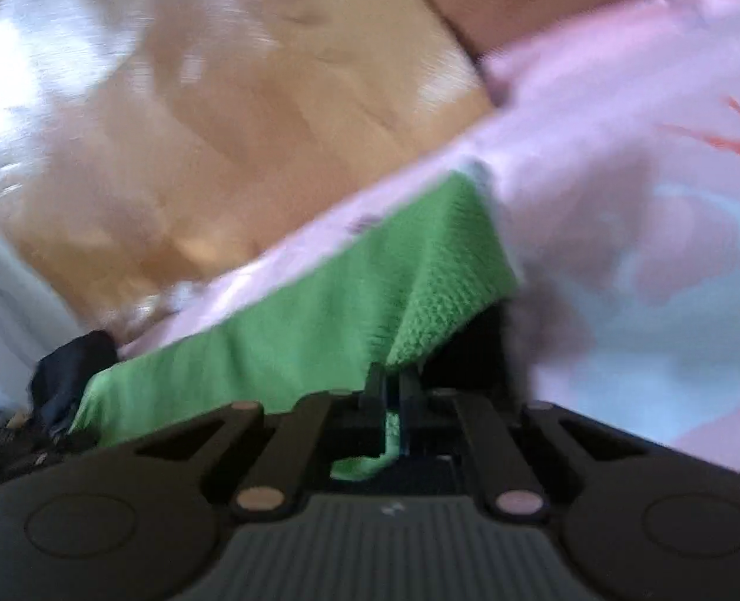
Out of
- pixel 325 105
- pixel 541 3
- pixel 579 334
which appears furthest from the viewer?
pixel 325 105

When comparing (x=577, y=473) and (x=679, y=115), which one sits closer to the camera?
(x=577, y=473)

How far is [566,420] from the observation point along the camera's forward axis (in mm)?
82

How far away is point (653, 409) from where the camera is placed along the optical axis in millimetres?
136

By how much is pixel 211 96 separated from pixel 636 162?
0.39 meters

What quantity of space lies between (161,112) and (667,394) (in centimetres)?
49.5

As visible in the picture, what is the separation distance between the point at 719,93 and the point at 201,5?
17.82 inches

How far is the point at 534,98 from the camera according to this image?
33.9cm

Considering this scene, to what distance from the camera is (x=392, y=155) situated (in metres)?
0.40

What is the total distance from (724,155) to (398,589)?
273 millimetres

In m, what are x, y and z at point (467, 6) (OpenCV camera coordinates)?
(0.081, -0.252, 0.309)

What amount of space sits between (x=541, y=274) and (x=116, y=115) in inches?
18.46

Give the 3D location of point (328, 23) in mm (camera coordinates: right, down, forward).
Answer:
(-40, -244, 332)

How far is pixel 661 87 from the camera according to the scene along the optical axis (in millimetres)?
258

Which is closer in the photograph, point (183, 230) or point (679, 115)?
point (679, 115)

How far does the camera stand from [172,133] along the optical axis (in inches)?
16.56

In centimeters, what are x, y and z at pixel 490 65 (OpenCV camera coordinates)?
(10.7, -21.2, 34.4)

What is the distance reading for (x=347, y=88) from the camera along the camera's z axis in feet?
1.21

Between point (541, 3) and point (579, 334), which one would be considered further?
point (541, 3)

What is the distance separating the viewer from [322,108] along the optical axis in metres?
0.38

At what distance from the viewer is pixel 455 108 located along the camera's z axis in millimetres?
362

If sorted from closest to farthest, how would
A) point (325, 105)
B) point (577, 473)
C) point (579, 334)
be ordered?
point (577, 473) < point (579, 334) < point (325, 105)

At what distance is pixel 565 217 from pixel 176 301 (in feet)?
1.71
